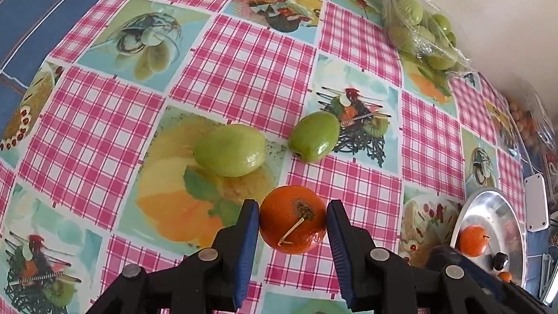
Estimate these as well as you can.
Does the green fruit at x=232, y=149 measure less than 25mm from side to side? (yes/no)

No.

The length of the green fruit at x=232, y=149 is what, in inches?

~2.1in.

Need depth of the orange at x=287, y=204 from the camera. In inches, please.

~4.7in.

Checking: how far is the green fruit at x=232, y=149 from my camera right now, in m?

~0.176m.

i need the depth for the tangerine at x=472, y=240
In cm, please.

~22.6cm.

